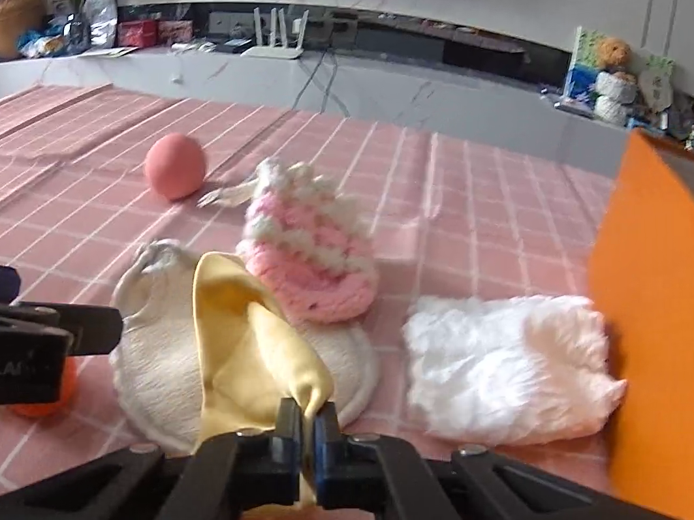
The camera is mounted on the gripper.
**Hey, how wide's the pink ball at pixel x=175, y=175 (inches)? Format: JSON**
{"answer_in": 2.0}

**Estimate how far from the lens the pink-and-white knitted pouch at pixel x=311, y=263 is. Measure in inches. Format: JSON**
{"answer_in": 10.1}

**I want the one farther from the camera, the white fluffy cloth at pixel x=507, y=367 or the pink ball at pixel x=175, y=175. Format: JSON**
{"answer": "pink ball"}

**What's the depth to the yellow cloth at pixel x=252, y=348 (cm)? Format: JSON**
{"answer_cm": 16.5}

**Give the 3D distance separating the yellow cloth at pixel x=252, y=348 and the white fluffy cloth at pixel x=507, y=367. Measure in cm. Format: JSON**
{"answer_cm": 11.9}

